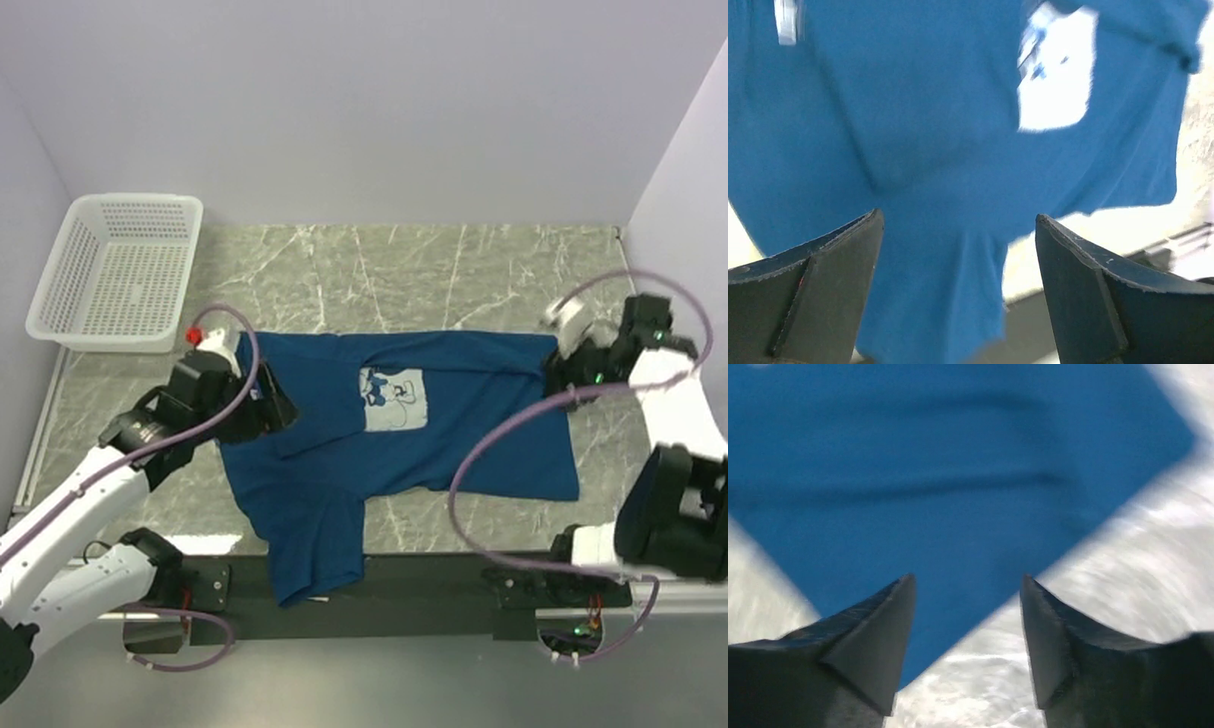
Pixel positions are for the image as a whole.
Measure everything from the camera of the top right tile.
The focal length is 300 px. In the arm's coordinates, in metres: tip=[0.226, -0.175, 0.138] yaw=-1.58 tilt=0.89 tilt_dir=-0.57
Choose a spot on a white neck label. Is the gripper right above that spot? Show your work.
White neck label: pixel (786, 19)
Spot straight below the gripper: (885, 184)
Gap right in the picture: about -0.063 m
Gap up in the picture: about 0.115 m
Picture right, in the arm's axes = (cos(yaw), sin(yaw)) = (cos(-1.58), sin(-1.58)) = (-0.009, -1.000)
Picture up, in the arm's axes = (-sin(yaw), cos(yaw)) = (1.000, -0.009)
Move = gap right * picture right + gap up * picture up = -0.063 * (-0.009, -1.000) + 0.115 * (1.000, -0.009) = (0.116, 0.062) m
New position = tip + move = (0.226, -0.175) + (0.116, 0.062) = (0.342, -0.113) m
Distance to move = sqrt(0.116^2 + 0.062^2) = 0.132 m
Lined up (within 0.02 m)? 0.132 >= 0.02, so no
